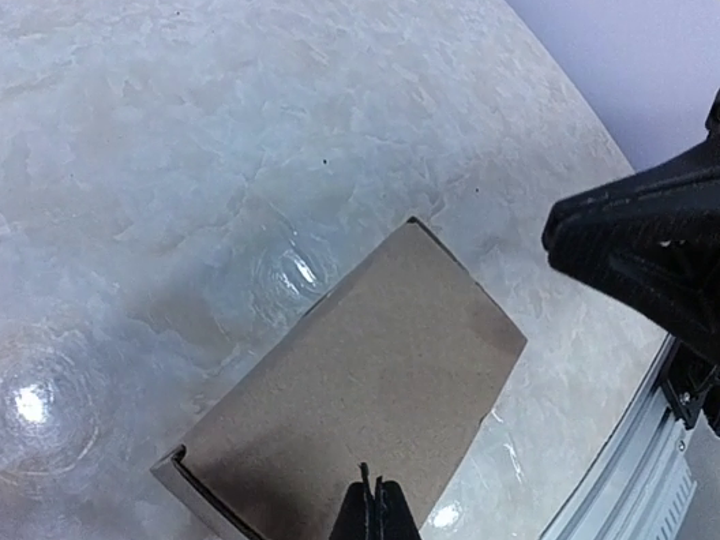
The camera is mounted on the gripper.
In this image, the depth of the spot at 257,171 is roughly 266 mm.
Along the camera's viewing axis, the spot at 696,96 is 492 mm out.
Relative to the camera, the spot at 482,333 sits at a depth of 154 mm.
